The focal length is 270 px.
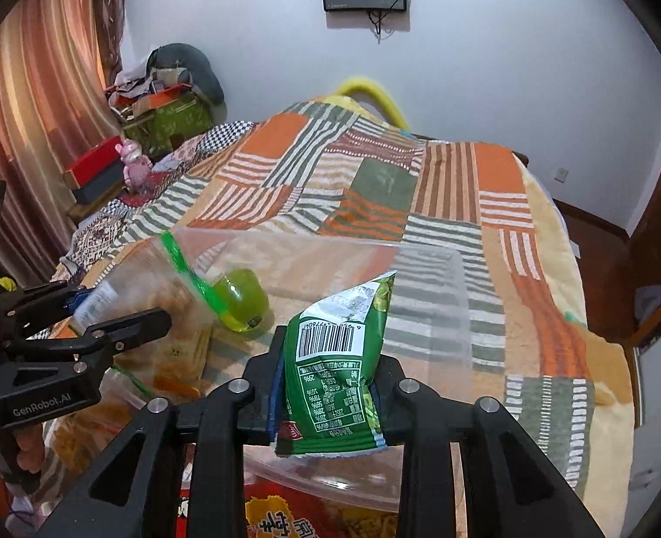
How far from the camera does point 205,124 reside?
143.3cm

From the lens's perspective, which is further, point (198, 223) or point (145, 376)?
point (198, 223)

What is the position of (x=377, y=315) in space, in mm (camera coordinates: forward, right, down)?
(92, 16, 16)

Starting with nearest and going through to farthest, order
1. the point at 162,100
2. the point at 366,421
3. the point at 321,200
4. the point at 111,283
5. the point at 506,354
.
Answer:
the point at 366,421, the point at 111,283, the point at 506,354, the point at 321,200, the point at 162,100

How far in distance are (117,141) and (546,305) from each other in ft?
4.407

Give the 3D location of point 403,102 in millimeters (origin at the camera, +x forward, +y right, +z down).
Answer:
(1187, 394, -875)

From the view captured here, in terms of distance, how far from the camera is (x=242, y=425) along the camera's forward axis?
63 millimetres

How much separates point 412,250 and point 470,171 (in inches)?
16.25

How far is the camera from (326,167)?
47.7 cm

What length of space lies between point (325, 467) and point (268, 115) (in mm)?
1730

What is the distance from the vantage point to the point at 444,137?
4.153ft

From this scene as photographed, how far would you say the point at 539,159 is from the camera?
43.69 inches

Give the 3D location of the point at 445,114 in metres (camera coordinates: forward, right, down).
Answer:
(1.163, 0.614, -0.813)

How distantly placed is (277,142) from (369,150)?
0.222 meters

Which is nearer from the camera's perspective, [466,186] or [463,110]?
[466,186]

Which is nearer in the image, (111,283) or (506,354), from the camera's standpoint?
(111,283)

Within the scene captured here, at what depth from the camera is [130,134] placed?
3.848 feet

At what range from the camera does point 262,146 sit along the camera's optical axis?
0.573m

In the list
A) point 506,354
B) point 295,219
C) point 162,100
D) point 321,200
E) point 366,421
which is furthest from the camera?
point 162,100

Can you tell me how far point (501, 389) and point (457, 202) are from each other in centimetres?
35.3

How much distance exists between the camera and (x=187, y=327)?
16.2cm

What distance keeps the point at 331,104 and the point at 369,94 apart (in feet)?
2.394

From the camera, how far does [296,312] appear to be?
23.5 centimetres
